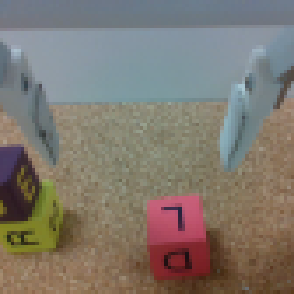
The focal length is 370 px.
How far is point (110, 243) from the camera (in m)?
0.249
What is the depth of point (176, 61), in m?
0.370
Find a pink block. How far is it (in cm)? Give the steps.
Location: (180, 236)
Edges: (178, 197), (178, 274)
Apparent span = 274 − 197 = 77 px
Actual span ≈ 4.5 cm
Depth = focal length × actual span ÷ apparent span = 370 × 4.5 ÷ 77 = 21.6 cm
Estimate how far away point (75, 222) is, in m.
0.267
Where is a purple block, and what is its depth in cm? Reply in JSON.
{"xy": [19, 176], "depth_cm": 22.0}
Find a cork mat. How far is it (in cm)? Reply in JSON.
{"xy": [141, 176], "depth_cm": 29.5}
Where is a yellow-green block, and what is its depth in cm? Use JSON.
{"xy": [33, 218], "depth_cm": 23.2}
